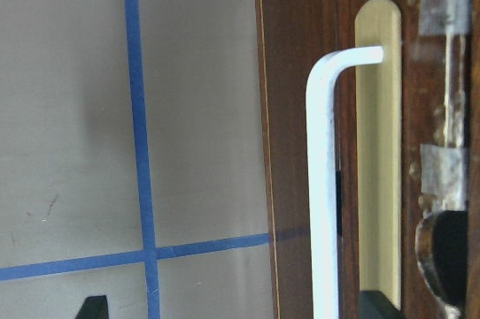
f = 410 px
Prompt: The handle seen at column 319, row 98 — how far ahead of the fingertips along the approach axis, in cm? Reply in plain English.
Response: Only counting the approach direction, the handle seen at column 319, row 98 is forward of the fingertip plane by 5.1 centimeters.

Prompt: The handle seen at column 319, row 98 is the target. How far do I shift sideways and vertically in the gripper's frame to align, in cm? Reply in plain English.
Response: Aligning the claw with the handle seen at column 319, row 98 in the gripper frame takes 4.6 centimeters to the right and 8.0 centimeters up.

